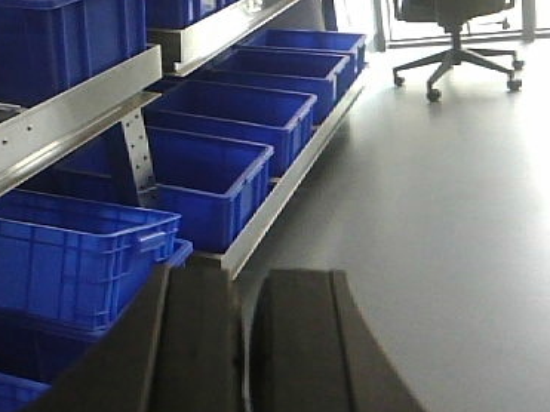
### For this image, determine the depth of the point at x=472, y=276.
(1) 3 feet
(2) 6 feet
(2) 6 feet

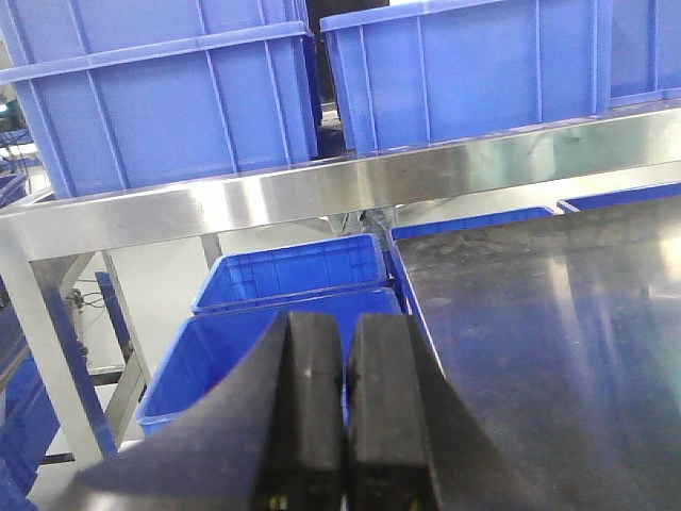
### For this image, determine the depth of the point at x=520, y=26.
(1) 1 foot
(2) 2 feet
(2) 2 feet

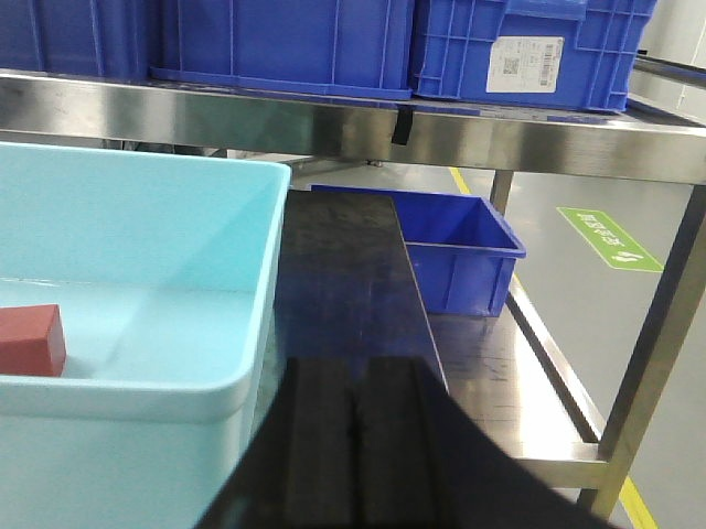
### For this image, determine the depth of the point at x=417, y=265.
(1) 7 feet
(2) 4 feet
(2) 4 feet

